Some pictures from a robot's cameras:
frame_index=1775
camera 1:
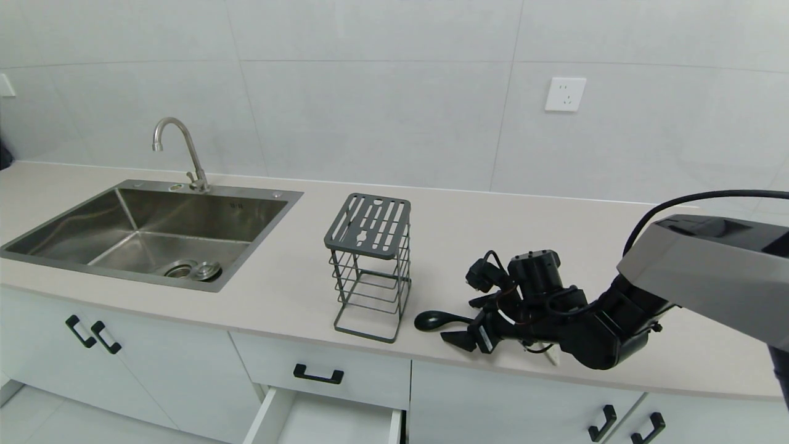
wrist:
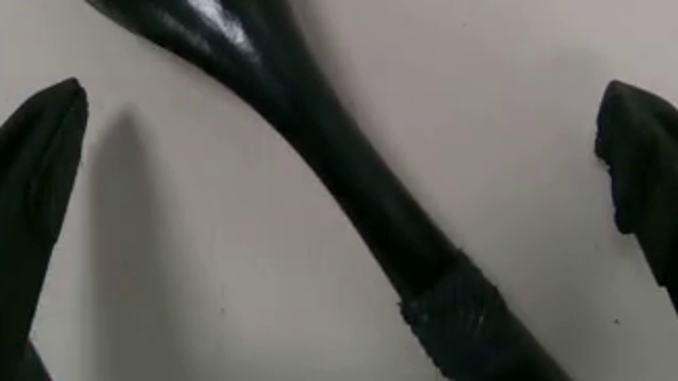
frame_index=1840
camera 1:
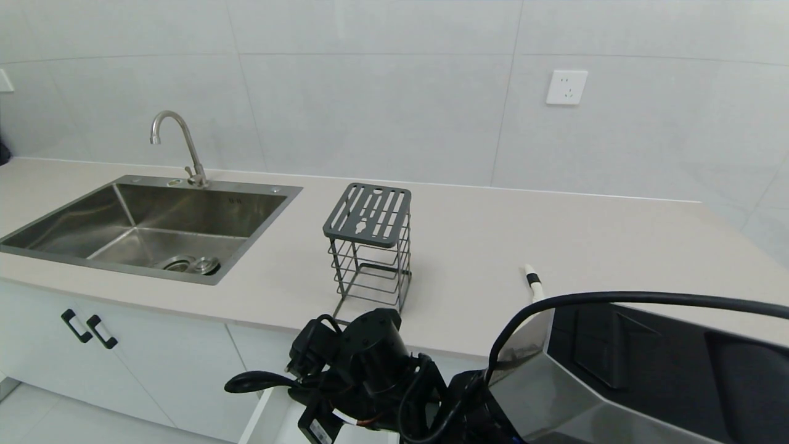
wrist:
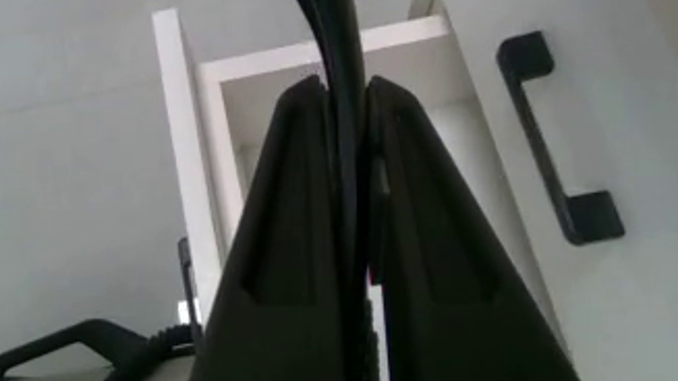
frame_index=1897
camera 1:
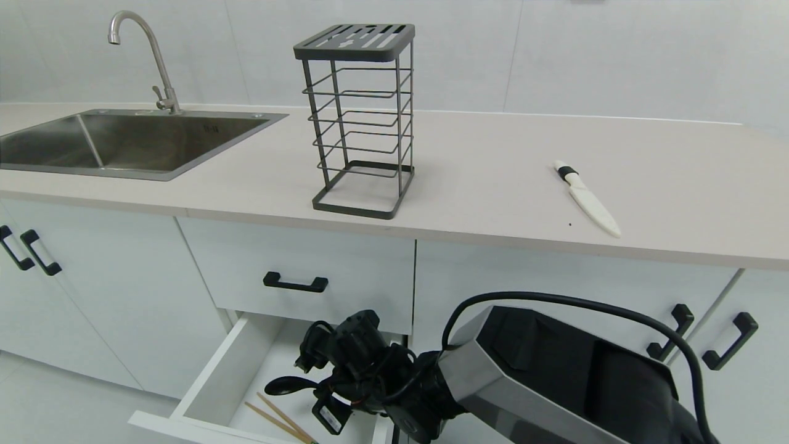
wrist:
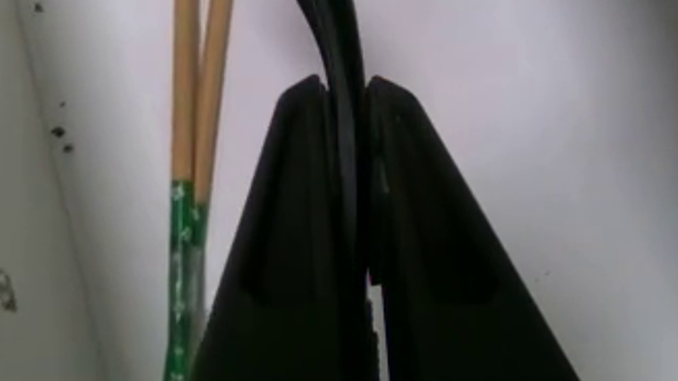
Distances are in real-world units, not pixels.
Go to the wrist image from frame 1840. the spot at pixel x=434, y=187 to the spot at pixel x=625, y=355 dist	26.5 cm
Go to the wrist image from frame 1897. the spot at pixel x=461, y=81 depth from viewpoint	20.2 cm
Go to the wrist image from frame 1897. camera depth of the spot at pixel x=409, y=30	20.1 cm
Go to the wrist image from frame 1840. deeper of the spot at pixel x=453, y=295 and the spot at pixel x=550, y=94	the spot at pixel x=550, y=94
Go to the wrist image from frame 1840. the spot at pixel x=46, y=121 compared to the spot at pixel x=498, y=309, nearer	the spot at pixel x=498, y=309
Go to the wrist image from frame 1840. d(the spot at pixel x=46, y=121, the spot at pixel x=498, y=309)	101.9 cm
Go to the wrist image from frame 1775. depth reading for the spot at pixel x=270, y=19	11.5 cm
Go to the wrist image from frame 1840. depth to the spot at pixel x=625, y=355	32.4 cm
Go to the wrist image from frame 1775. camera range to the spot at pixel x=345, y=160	11.8 cm
